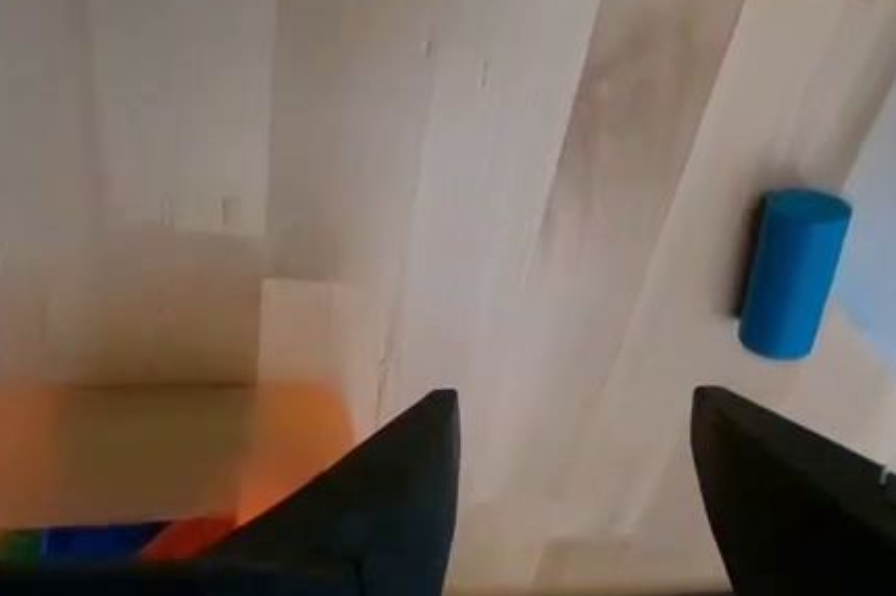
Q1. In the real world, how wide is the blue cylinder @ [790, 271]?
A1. 3.2 cm

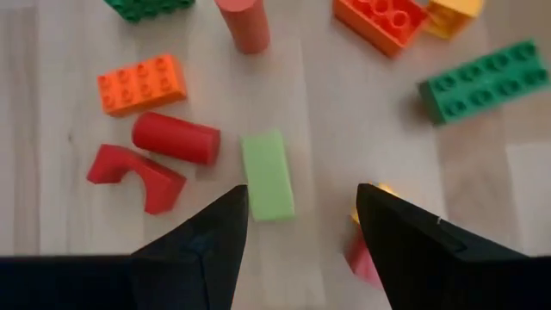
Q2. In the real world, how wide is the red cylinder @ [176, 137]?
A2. 2.8 cm

